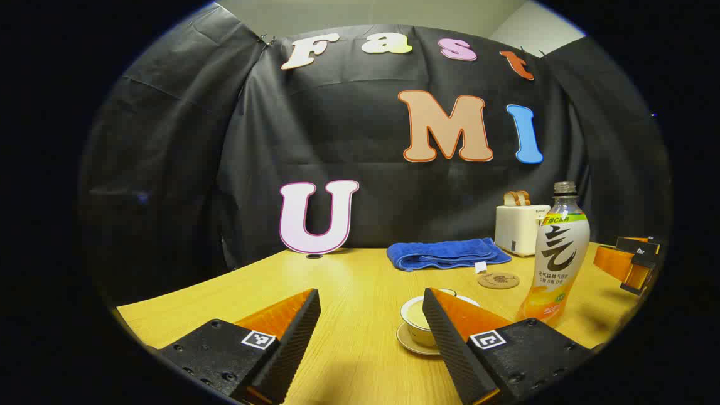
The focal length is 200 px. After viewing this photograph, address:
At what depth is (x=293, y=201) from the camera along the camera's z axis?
2.325ft

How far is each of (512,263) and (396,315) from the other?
35.8cm

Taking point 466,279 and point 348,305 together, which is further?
point 466,279

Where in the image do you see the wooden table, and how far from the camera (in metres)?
(360, 351), 0.162 metres

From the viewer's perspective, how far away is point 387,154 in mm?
676

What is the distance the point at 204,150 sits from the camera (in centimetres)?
54.8

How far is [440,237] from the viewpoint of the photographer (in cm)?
66.7

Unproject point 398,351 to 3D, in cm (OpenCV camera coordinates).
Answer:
(3.8, 18.3, 15.8)

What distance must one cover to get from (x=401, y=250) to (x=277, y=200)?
1.602 ft

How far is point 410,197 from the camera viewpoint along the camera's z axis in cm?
67.5

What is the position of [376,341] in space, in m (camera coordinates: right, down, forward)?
(0.016, 0.184, 0.182)

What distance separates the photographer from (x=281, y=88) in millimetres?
706

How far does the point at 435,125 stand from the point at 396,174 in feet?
0.826

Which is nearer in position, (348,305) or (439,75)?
(348,305)

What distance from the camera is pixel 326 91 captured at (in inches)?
27.25

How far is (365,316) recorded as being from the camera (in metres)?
0.246

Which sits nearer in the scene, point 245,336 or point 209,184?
point 245,336

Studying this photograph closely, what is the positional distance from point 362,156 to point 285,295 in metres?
0.552
